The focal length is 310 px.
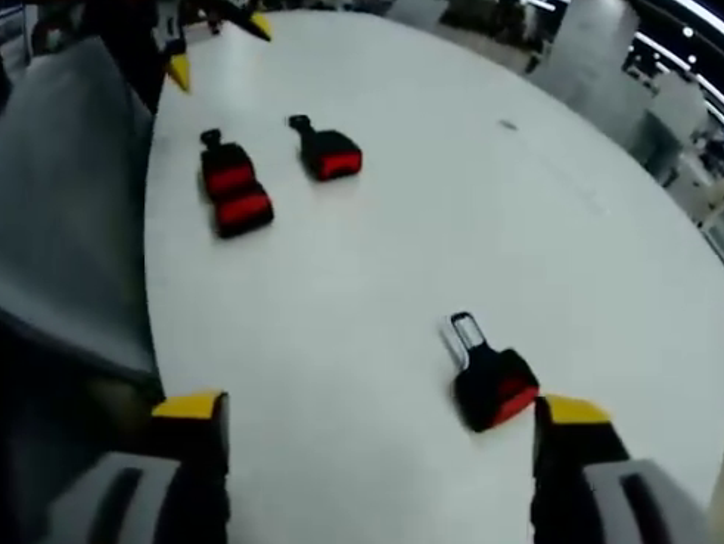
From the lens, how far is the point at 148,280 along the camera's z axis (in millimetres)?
213

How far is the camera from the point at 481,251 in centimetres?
28.6

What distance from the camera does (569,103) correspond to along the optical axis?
2.688m

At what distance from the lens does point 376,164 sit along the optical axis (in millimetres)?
349

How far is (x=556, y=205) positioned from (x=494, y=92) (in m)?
0.491

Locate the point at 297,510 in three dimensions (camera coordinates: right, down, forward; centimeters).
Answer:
(-3.8, 14.0, 14.0)

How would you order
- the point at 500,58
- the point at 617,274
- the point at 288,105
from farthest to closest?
the point at 500,58 → the point at 288,105 → the point at 617,274

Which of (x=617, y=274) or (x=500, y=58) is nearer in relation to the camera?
(x=617, y=274)

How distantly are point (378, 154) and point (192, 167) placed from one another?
0.224 metres

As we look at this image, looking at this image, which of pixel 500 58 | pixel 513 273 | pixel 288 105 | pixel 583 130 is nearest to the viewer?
pixel 513 273

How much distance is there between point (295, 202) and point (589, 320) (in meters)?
0.318

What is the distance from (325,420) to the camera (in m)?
0.178

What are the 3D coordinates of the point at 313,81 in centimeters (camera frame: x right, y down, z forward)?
(-9.3, -35.5, 50.1)

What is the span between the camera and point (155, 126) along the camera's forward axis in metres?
0.359

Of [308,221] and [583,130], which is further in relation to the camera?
[583,130]

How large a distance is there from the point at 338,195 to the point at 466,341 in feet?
0.610

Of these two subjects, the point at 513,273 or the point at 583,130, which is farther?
the point at 583,130

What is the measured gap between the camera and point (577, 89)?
2.572 metres

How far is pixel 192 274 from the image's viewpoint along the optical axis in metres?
0.224

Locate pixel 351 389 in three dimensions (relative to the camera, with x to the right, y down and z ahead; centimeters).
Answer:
(-0.7, 7.7, 19.2)

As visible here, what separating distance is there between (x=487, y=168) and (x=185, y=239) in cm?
37.6

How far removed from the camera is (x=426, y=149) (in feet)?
1.275

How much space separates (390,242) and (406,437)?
0.164 metres
